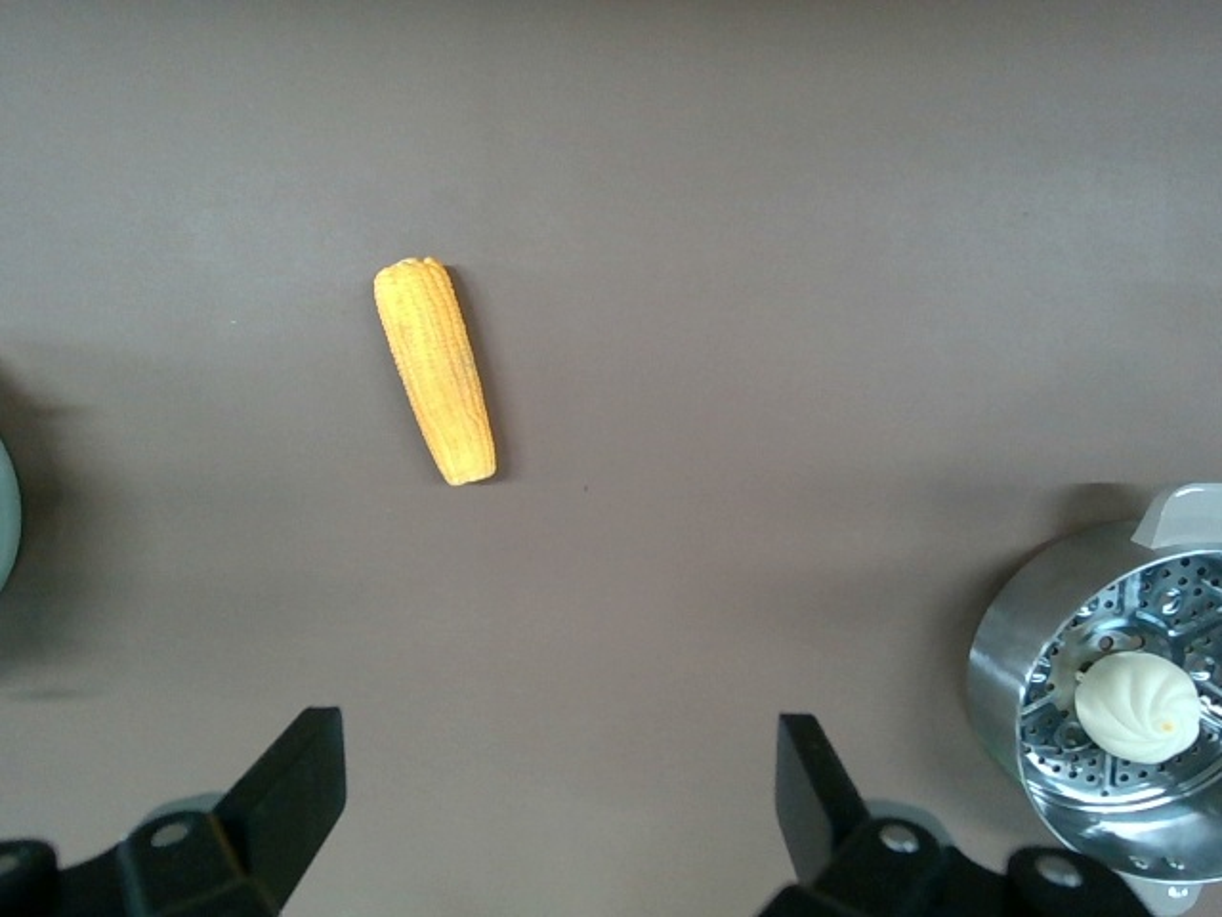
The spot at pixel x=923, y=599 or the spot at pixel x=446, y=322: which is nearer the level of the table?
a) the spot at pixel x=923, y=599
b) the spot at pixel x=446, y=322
a
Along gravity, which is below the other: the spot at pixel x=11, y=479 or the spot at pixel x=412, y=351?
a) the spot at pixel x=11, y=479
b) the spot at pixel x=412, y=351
a
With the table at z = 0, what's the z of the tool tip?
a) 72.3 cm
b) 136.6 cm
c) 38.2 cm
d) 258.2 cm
c
